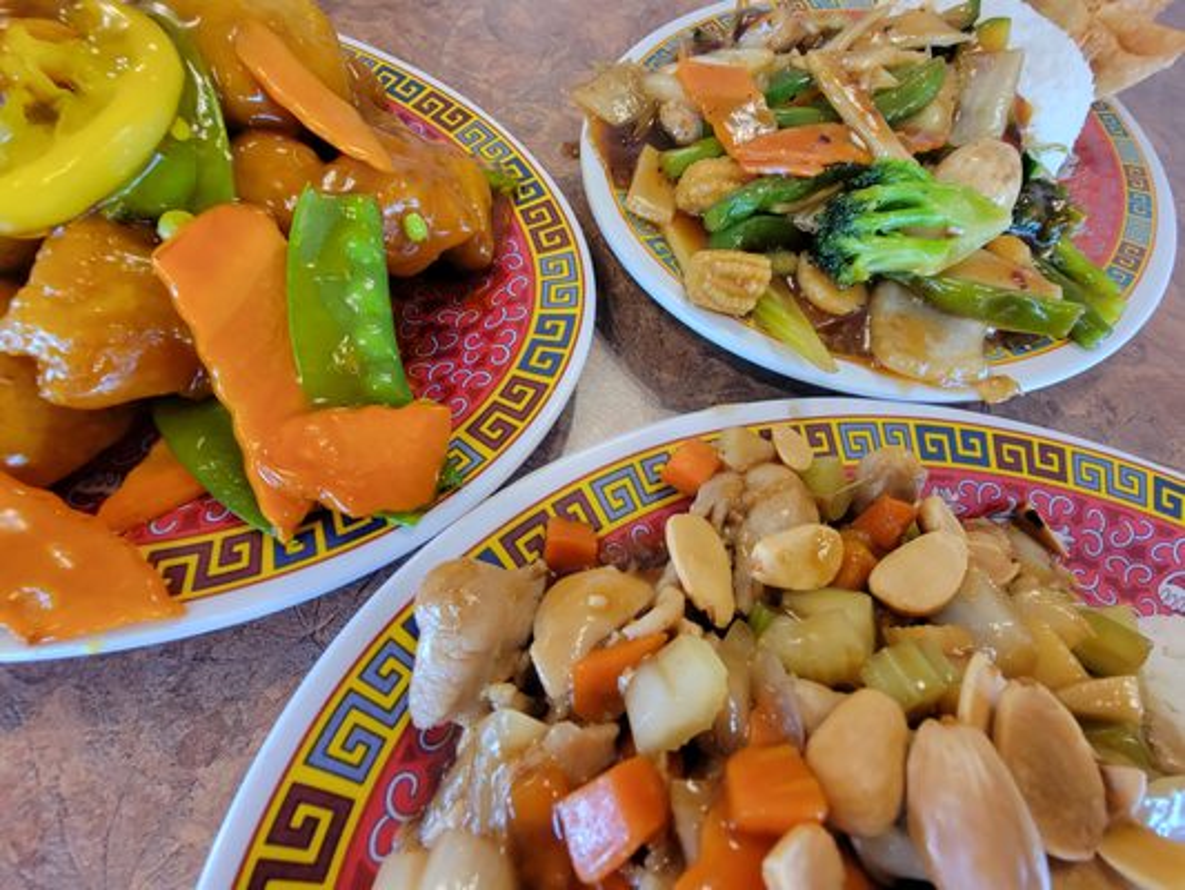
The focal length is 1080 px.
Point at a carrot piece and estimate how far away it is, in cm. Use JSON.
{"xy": [243, 334], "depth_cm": 20.4}
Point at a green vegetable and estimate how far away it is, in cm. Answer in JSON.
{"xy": [343, 303], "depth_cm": 21.5}
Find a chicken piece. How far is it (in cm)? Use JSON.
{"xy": [423, 196], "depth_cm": 23.4}
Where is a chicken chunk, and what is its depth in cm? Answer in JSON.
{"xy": [470, 635], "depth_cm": 17.6}
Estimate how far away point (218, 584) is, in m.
0.195
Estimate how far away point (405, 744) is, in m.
0.180
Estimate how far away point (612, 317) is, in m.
0.274
